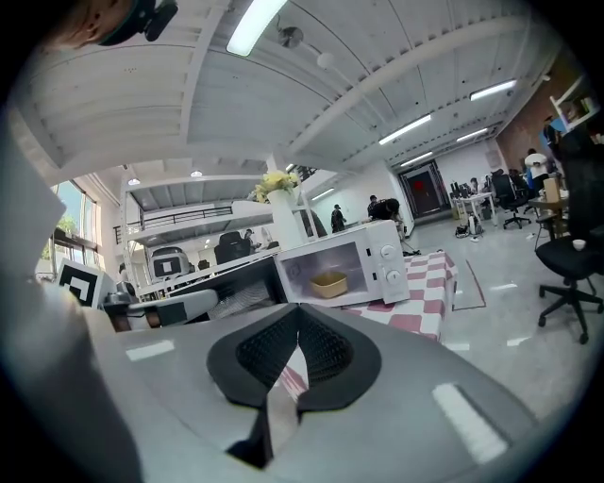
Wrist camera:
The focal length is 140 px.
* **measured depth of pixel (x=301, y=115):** 189.7 centimeters
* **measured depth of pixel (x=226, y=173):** 281.0 centimeters
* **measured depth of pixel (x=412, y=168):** 451.3 centimeters
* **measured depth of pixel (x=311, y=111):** 185.9 centimeters
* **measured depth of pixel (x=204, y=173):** 246.6 centimeters
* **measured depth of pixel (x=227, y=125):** 165.4 centimeters
